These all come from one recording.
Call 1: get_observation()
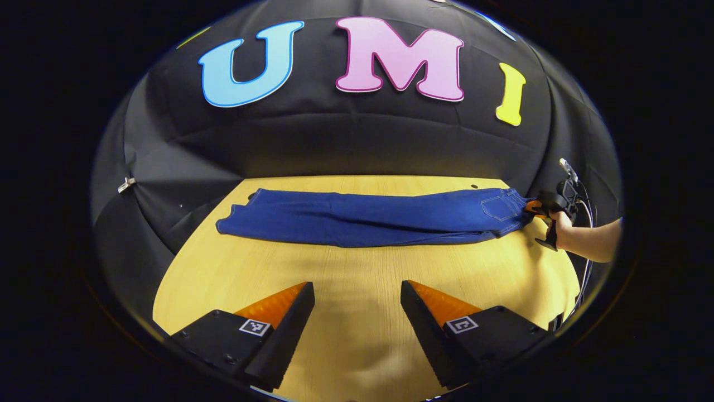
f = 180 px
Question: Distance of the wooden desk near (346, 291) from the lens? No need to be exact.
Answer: About 275 millimetres

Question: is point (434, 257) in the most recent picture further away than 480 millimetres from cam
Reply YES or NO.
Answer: NO

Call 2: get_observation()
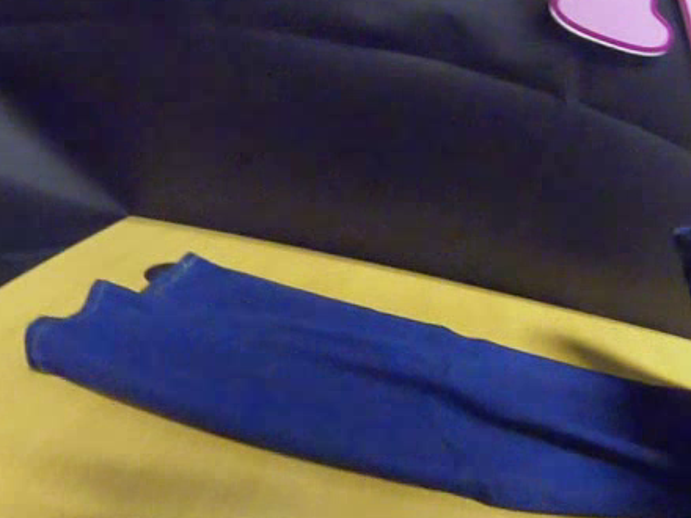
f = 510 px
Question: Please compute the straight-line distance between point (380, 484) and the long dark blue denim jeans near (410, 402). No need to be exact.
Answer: About 81 millimetres

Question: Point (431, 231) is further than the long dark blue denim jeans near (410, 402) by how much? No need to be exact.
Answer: About 193 millimetres

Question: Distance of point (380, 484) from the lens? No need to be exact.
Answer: About 270 millimetres

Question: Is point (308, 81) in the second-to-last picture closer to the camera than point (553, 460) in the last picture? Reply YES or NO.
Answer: NO

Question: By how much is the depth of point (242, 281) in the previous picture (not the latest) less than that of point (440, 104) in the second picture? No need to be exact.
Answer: 168 millimetres

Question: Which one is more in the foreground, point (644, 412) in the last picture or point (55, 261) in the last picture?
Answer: Point (644, 412) in the last picture

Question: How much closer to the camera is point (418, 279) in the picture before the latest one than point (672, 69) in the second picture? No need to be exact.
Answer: 73 millimetres

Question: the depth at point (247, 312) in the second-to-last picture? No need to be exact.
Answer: About 83 millimetres

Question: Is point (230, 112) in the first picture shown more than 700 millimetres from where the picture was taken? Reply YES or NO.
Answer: NO

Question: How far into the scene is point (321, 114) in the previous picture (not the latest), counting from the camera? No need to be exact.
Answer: About 427 millimetres

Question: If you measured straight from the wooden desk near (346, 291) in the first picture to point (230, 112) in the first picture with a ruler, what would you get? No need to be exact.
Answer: About 621 millimetres

